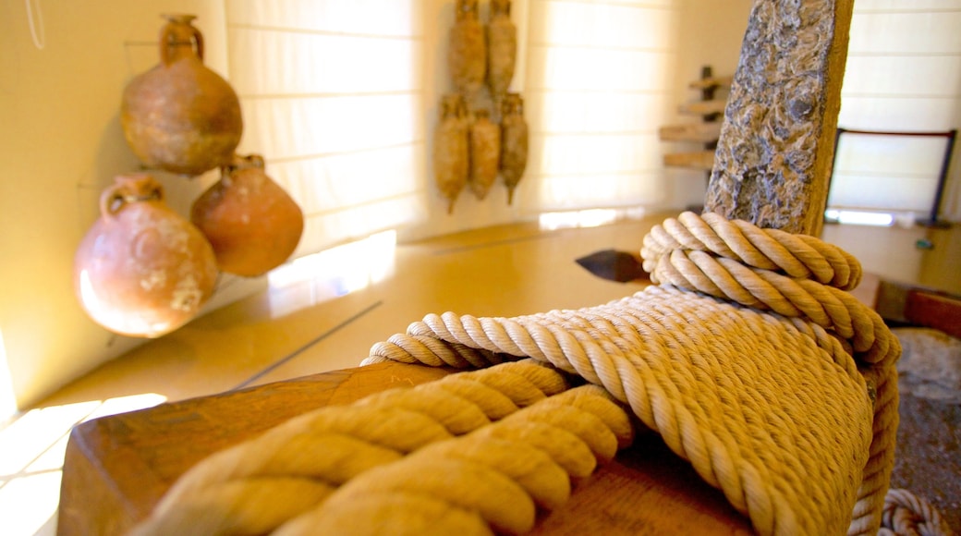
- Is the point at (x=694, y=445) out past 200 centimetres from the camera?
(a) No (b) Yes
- a
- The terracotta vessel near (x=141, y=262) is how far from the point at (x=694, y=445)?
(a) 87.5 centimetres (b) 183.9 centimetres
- b
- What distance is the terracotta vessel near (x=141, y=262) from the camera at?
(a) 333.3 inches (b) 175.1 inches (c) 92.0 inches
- c
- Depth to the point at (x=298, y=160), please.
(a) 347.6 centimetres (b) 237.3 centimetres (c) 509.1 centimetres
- a
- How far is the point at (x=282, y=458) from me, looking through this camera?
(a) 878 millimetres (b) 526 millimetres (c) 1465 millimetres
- a
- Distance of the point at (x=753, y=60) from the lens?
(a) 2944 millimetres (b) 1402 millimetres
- b
